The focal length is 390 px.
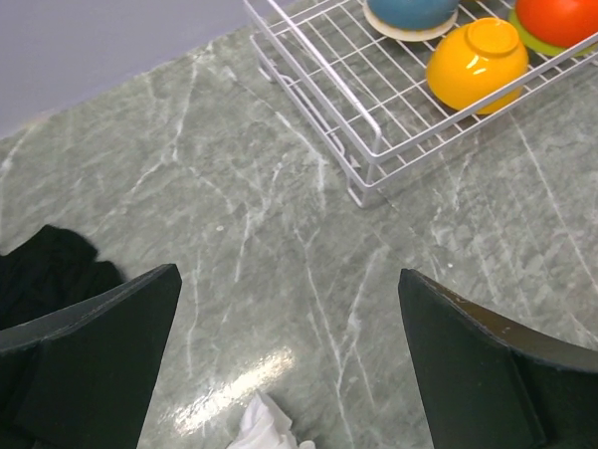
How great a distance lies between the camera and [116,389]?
3.97 inches

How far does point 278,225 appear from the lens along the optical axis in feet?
1.456

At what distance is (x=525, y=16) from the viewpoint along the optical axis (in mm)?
461

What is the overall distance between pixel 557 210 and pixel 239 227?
36.2cm

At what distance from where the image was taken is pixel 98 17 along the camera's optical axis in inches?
18.53

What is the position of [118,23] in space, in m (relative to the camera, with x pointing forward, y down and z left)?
(0.488, -0.251, 0.225)

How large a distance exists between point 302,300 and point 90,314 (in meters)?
0.324

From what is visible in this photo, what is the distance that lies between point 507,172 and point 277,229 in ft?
0.923

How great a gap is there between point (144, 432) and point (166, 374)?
0.176 feet

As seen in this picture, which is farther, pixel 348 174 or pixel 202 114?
pixel 202 114

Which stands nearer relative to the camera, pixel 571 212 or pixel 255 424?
pixel 255 424

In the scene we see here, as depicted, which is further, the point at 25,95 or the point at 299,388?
the point at 25,95

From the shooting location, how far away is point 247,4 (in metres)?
0.437

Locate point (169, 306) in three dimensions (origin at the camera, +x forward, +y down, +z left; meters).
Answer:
(0.141, 0.030, 0.047)

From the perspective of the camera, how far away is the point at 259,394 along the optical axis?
1.102 feet

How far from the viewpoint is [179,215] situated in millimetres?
455

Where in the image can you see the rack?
(314, 64)

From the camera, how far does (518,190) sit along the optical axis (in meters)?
0.447
